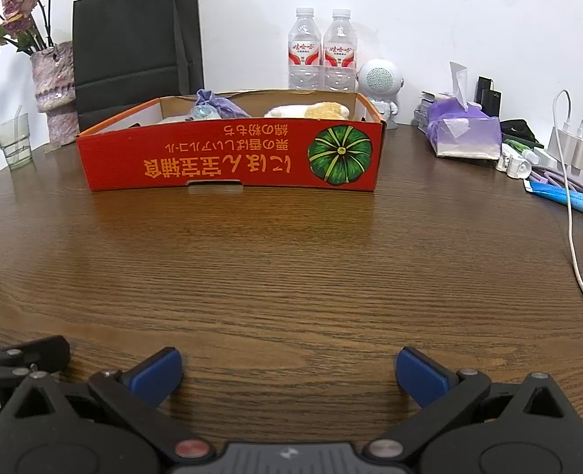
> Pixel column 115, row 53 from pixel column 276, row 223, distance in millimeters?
517 millimetres
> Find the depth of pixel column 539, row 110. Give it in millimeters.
546 millimetres
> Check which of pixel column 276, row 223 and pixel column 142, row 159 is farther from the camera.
pixel column 142, row 159
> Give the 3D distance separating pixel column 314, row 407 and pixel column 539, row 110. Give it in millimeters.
777 millimetres
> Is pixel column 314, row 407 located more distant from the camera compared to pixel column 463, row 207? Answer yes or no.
no
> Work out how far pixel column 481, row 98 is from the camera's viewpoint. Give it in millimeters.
527 millimetres
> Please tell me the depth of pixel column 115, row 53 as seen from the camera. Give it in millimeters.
486 millimetres
